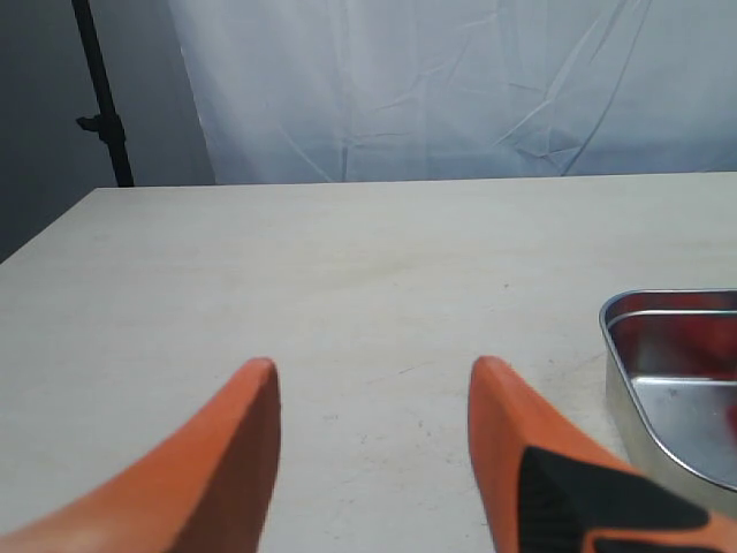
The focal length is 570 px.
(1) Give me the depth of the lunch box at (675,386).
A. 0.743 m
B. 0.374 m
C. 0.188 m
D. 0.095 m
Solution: B
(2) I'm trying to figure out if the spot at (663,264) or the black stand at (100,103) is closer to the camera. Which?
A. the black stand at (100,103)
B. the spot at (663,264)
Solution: B
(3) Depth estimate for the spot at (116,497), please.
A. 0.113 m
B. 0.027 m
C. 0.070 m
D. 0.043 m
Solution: C
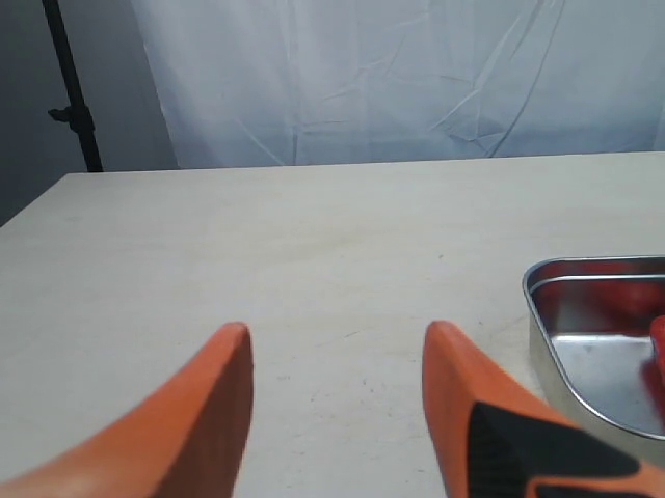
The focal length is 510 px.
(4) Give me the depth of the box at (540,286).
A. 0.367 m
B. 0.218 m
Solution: A
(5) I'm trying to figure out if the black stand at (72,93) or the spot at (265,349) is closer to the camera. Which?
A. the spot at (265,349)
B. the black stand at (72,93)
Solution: A
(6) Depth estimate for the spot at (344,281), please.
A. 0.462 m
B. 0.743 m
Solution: A
